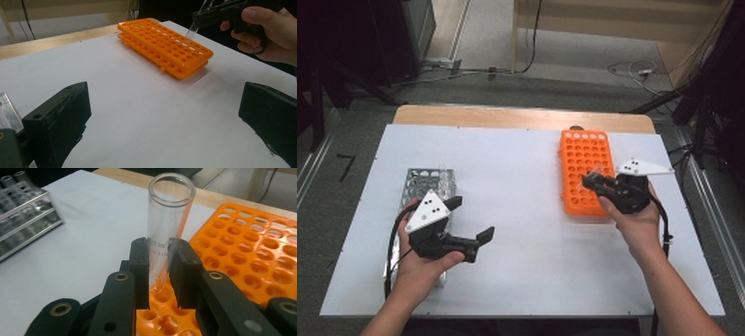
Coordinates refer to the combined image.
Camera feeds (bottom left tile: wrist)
1. What distance separates the orange rack at (251, 256) from the camera in cm? A rough figure will do.
19 centimeters
2. Distance of the spot at pixel (93, 176) from the lens in cm? A rough figure will do.
51 centimeters
3. Report the depth value at the spot at pixel (1, 222). (in cm) A rough figure will do.
29 centimeters
